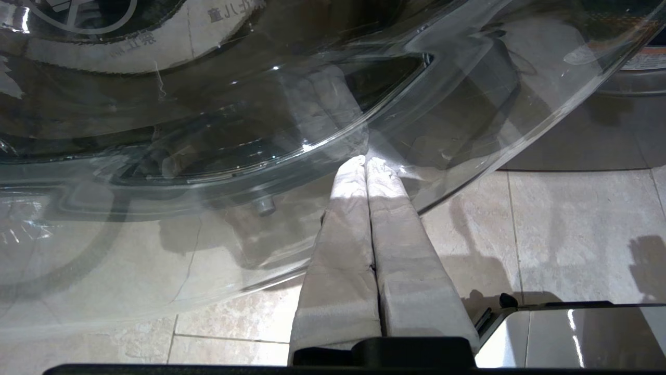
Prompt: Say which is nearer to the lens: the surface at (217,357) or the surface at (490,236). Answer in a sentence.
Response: Comparing how far the surface at (217,357) and the surface at (490,236) are from the camera, the nearer is the surface at (217,357).

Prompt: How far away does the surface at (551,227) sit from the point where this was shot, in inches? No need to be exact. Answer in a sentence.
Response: From where the picture was taken, the surface at (551,227) is about 28 inches away.

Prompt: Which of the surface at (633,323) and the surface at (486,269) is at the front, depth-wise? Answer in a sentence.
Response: Looking at the surface at (633,323) and the surface at (486,269), what sits nearer the lens is the surface at (633,323).

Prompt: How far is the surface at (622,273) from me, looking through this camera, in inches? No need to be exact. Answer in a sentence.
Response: From where the picture was taken, the surface at (622,273) is about 27 inches away.

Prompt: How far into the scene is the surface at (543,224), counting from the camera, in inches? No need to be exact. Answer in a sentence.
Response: The surface at (543,224) appears at a camera distance of 29 inches.

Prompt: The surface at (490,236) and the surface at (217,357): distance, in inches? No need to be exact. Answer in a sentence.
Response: Measured point to point, the surface at (490,236) and the surface at (217,357) are 23 inches apart.

